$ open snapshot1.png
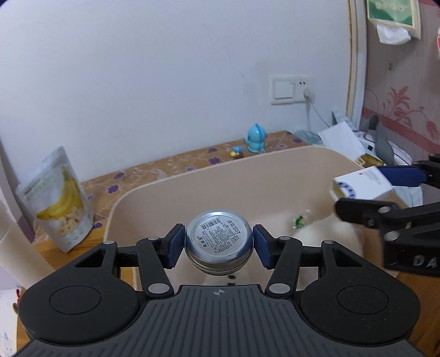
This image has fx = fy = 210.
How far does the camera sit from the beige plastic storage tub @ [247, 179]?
26.3 cm.
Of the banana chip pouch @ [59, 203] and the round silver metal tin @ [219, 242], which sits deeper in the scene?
The banana chip pouch.
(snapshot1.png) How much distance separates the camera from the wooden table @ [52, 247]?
28.4 cm.
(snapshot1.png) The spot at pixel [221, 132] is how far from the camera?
55.2 cm.
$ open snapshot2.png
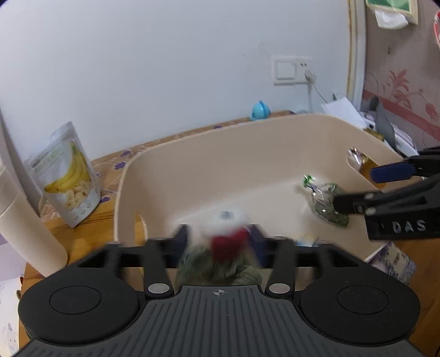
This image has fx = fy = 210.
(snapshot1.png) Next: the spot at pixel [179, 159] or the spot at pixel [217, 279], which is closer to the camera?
The spot at pixel [217, 279].
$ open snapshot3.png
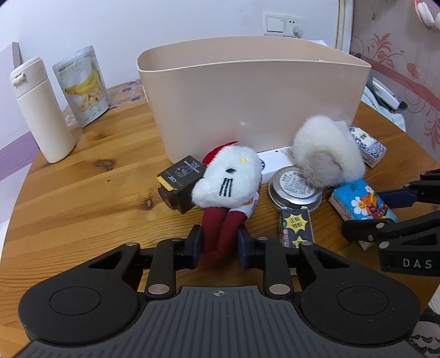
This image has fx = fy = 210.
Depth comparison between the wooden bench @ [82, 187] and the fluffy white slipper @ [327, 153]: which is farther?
The wooden bench.
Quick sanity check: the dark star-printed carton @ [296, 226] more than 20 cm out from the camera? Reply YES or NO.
NO.
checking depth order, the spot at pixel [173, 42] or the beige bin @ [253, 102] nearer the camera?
The beige bin @ [253, 102].
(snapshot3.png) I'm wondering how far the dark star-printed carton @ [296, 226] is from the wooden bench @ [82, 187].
24.7 cm.
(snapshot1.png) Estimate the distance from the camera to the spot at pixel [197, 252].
12.1 cm.
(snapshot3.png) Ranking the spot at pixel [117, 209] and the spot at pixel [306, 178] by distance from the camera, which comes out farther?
The spot at pixel [117, 209].
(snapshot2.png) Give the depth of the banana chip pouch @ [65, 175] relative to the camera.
27.1 cm.
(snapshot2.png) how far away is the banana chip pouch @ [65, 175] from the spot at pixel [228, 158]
26.8 cm.
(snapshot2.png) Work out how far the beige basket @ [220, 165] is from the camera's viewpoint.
27.0 cm.
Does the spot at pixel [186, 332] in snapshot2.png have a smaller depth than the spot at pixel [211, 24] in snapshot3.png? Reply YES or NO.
YES.
